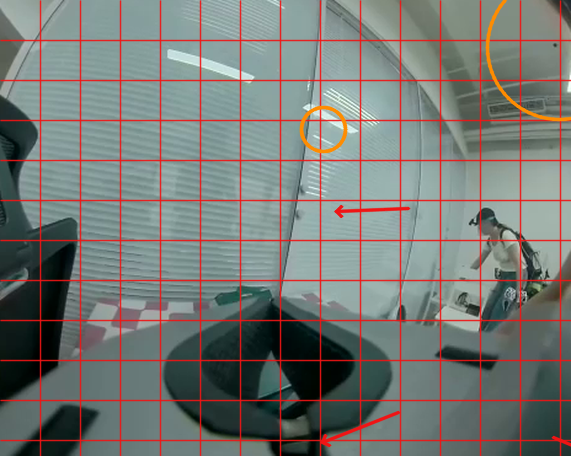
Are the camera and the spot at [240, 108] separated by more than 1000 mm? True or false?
false
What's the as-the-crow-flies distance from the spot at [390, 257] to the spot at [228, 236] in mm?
1040 mm
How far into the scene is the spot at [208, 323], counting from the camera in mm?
75 mm
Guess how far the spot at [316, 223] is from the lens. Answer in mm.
749 mm
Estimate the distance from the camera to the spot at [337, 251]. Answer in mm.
845 mm
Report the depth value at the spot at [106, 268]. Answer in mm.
397 mm
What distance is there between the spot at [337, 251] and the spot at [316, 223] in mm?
196 mm
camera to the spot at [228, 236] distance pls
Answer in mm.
578 mm
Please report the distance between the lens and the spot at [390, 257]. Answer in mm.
1129 mm
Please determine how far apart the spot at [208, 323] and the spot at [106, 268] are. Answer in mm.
581 mm
